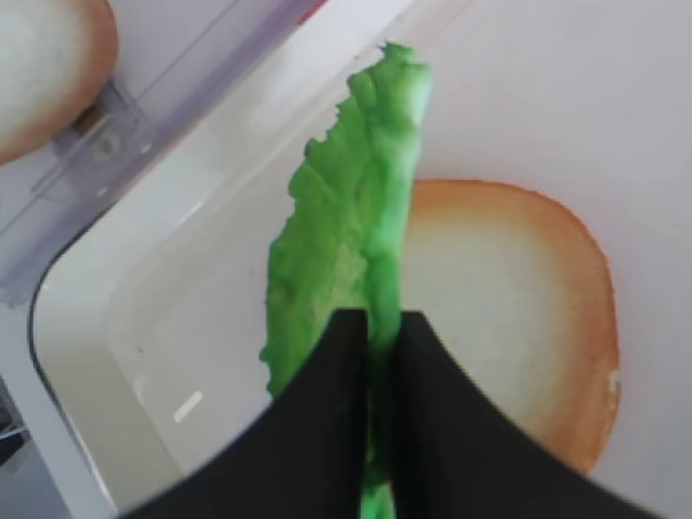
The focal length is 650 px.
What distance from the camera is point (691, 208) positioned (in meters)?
0.188

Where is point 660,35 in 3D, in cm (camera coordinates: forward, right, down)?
(19.6, 9.8, -6.9)

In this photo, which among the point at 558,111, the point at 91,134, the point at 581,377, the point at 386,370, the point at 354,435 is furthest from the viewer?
the point at 91,134

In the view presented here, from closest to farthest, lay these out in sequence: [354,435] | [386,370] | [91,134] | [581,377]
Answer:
[354,435], [386,370], [581,377], [91,134]

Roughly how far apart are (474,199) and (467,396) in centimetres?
11.2

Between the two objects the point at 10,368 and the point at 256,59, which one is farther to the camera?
the point at 10,368

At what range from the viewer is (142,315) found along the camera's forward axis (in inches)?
9.43

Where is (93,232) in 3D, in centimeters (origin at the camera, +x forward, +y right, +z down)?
(22.4, -8.4, -0.9)

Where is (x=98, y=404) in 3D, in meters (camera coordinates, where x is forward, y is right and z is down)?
(0.224, -0.081, 0.047)

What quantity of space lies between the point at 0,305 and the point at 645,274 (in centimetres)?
23.2

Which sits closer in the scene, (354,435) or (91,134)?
(354,435)

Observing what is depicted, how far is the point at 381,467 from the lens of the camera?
0.118m

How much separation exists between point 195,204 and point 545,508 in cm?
19.4

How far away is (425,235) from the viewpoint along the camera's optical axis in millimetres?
193

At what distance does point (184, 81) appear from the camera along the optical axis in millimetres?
247

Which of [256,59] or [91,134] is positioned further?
[91,134]

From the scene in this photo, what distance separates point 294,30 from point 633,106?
11.0cm

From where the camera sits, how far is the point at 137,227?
231mm

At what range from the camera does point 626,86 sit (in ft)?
0.649

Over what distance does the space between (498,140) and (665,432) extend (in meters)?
0.099

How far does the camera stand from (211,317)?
23.0cm

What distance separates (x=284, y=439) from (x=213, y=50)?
200 millimetres

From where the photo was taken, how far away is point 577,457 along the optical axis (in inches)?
6.76
